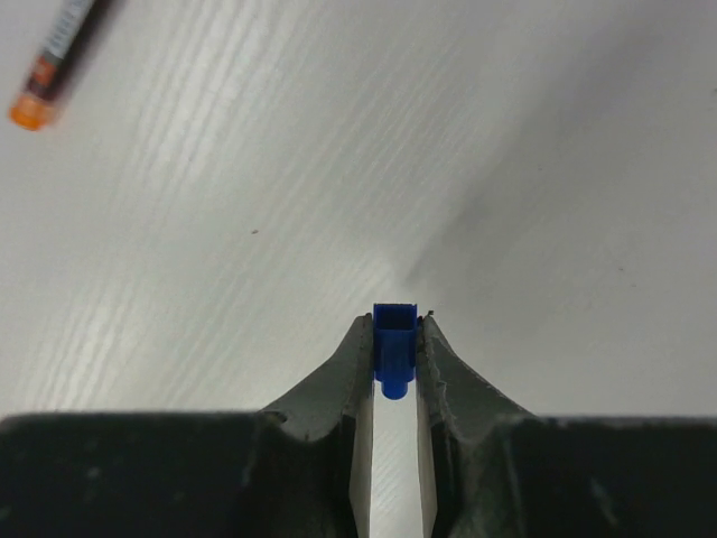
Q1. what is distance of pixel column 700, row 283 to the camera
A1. Roughly 17.4 cm

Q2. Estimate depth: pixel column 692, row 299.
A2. Roughly 17.7 cm

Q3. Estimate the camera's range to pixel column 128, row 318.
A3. Roughly 20.5 cm

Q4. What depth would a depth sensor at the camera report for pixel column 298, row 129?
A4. Roughly 16.6 cm

